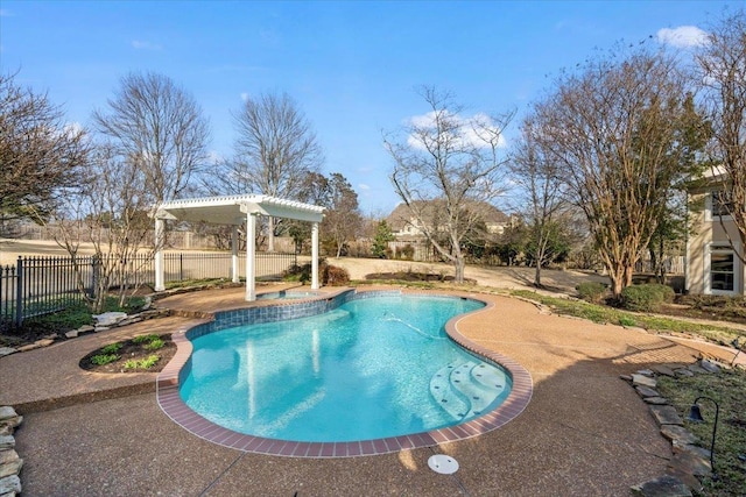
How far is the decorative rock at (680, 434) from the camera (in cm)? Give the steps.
Edge pixels: (660, 428), (697, 440)
Actual size ≈ 39.0 cm
Apparent size = √((697 − 660)² + (440 − 428)²) = 39 px
Focal length ≈ 360 px
Distance = focal length × actual size / apparent size = 360 × 39.0 / 39 = 360.0 cm
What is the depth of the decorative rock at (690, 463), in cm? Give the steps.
Edge pixels: (671, 458), (711, 469)
Actual size ≈ 35.8 cm
Apparent size = √((711 − 671)² + (469 − 458)²) = 41 px
Distance = focal length × actual size / apparent size = 360 × 35.8 / 41 = 314.3 cm
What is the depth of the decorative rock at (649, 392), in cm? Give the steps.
Edge pixels: (634, 387), (660, 395)
Actual size ≈ 35.3 cm
Apparent size = √((660 − 634)² + (395 − 387)²) = 27 px
Distance = focal length × actual size / apparent size = 360 × 35.3 / 27 = 470.7 cm
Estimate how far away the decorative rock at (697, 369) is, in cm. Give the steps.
Edge pixels: (687, 365), (707, 372)
Actual size ≈ 33.5 cm
Apparent size = √((707 − 687)² + (372 − 365)²) = 21 px
Distance = focal length × actual size / apparent size = 360 × 33.5 / 21 = 574.3 cm
